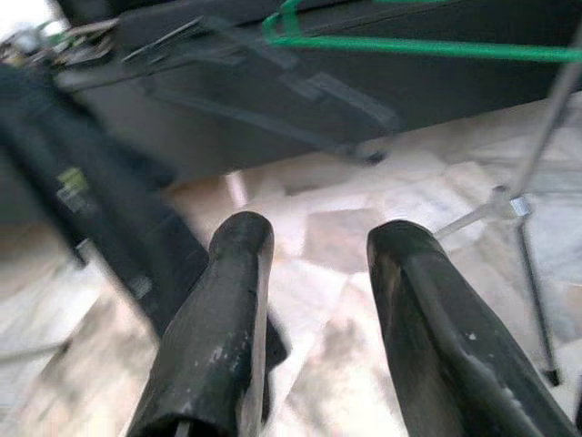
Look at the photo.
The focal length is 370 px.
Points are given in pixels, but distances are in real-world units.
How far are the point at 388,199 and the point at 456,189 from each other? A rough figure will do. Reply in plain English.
The point at 388,199 and the point at 456,189 are 20 cm apart.
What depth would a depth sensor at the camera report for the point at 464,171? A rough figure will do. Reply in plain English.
From the lens, the point at 464,171 is about 117 cm away.
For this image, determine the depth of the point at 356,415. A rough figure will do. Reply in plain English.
The picture puts the point at 356,415 at a depth of 75 cm.
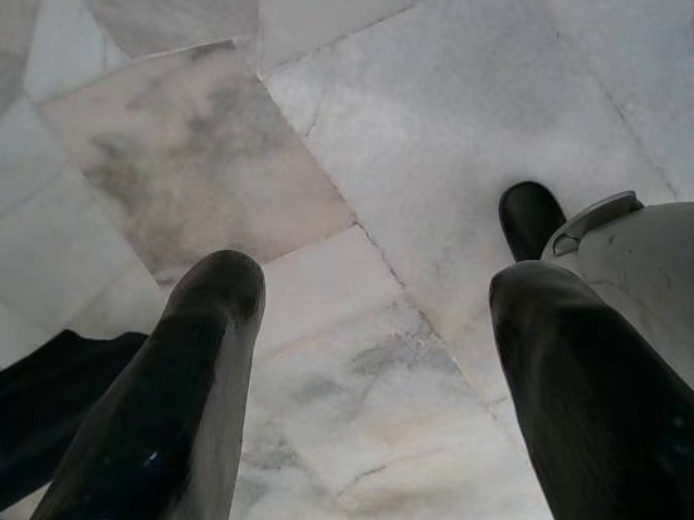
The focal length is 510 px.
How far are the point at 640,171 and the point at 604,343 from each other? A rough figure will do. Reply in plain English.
The point at 640,171 and the point at 604,343 are 59 cm apart.
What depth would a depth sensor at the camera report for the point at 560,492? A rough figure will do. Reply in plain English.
From the lens, the point at 560,492 is about 7 cm away.
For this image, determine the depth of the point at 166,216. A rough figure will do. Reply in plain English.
The picture puts the point at 166,216 at a depth of 69 cm.
